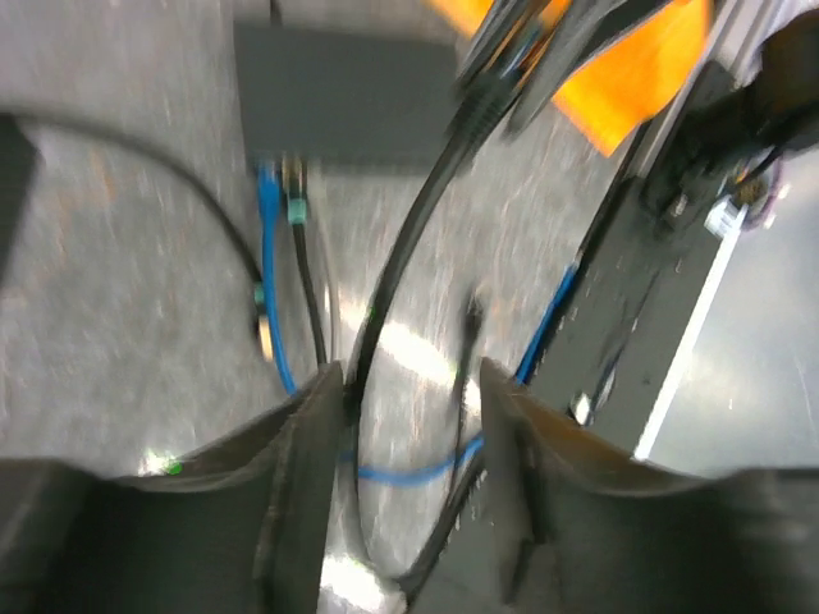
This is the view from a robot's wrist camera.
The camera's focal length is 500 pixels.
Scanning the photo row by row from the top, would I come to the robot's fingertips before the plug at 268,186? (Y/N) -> N
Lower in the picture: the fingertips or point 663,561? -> Point 663,561
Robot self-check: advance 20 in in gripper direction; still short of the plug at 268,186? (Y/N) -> N
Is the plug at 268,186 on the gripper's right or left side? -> Left
